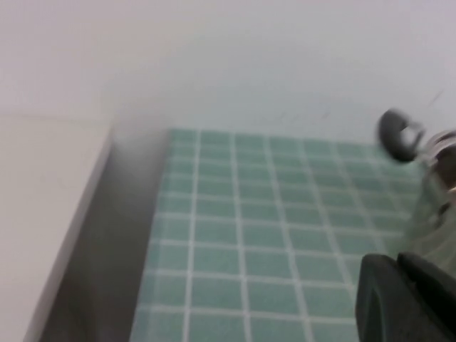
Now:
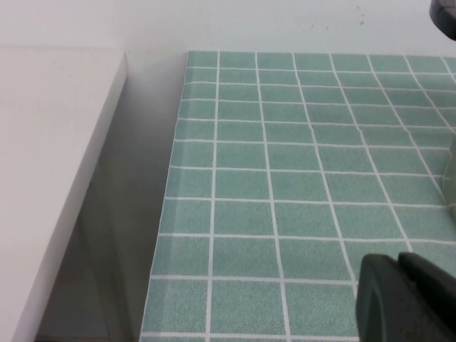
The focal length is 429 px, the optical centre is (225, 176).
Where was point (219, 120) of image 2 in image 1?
[196, 197]
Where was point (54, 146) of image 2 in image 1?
[41, 215]
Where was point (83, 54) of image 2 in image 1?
[73, 125]
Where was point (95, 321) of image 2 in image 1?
out of view
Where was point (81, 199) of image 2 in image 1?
[62, 267]
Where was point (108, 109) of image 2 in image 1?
[94, 180]
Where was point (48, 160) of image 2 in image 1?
[34, 229]
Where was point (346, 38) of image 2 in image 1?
[314, 126]
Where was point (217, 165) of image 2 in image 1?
[193, 241]
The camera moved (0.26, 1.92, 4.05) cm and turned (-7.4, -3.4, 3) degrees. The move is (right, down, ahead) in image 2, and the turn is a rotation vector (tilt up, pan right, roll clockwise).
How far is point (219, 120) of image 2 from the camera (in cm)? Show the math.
In image 1: (196, 197)
Lens distortion: small
Without the rotation = (196, 197) rotated by (7.4, 3.4, -3) degrees = (221, 142)
Shift in y = 142 − 120 = 22 px
Pixels from centre = 142 − 176 = -34 px
Depth = (focal length × move down − pixels from centre × move ahead) / shift = (429 × 1.92 − (-34) × 4.05) / 22 = (823.68 − (-137.7)) / 22 = 961.38 / 22 = 43.7 cm
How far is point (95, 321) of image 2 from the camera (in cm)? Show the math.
In image 1: out of view, so can't triangulate
Depth by eye ≈ 84.7 cm
